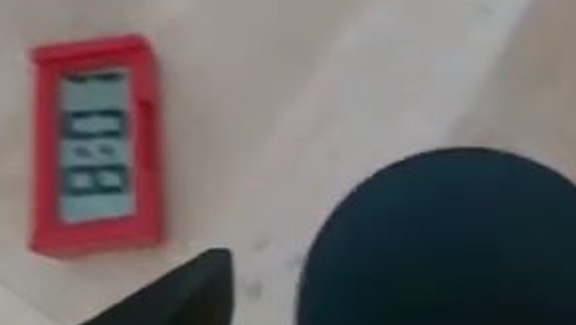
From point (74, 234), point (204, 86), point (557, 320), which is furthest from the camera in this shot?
point (204, 86)

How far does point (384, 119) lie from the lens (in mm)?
190

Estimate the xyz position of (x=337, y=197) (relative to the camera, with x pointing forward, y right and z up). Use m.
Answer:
(0.185, 0.015, -0.010)

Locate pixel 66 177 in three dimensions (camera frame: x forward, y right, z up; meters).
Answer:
(0.186, -0.062, -0.004)

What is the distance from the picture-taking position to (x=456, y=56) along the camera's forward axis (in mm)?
193

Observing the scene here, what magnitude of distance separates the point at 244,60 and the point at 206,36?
0.050 ft

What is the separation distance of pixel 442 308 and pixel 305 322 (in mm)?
17

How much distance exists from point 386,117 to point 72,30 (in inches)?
4.15

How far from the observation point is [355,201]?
8.2cm

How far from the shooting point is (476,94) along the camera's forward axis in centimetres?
18.8

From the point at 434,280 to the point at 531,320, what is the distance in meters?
0.012

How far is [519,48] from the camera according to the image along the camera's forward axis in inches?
7.51

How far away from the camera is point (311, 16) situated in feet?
0.666

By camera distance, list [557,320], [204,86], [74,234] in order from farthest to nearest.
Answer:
[204,86]
[74,234]
[557,320]

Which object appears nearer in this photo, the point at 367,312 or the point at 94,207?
the point at 367,312

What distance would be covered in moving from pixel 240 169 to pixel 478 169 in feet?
0.385

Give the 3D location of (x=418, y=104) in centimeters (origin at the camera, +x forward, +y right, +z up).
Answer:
(19.0, 3.9, 1.8)

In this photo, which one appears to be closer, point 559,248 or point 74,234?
point 559,248

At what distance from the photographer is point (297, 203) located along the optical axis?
0.186 meters

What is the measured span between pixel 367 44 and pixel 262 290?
81 millimetres

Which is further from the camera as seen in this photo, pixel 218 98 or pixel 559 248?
pixel 218 98

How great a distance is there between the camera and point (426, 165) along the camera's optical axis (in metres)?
0.082

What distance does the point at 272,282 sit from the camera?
181mm
